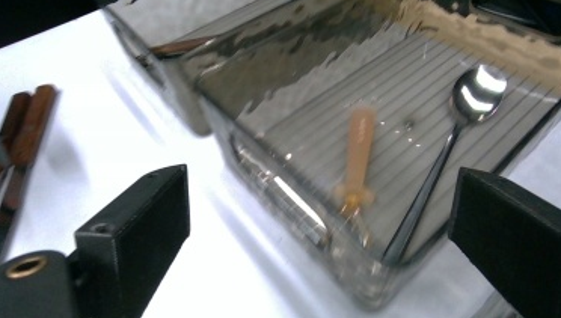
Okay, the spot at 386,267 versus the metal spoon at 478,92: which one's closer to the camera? the spot at 386,267
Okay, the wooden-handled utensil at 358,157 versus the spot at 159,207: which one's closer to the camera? the spot at 159,207
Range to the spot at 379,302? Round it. 16cm
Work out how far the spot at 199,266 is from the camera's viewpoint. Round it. 21cm
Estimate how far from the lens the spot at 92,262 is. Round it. 6cm
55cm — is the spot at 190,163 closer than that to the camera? yes
